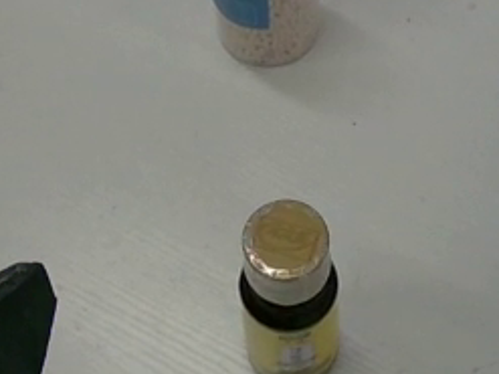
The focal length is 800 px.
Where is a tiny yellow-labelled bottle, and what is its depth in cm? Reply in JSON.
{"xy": [287, 284], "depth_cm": 24.9}
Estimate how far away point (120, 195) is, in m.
0.42
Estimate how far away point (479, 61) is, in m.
0.45
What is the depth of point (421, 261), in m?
0.40
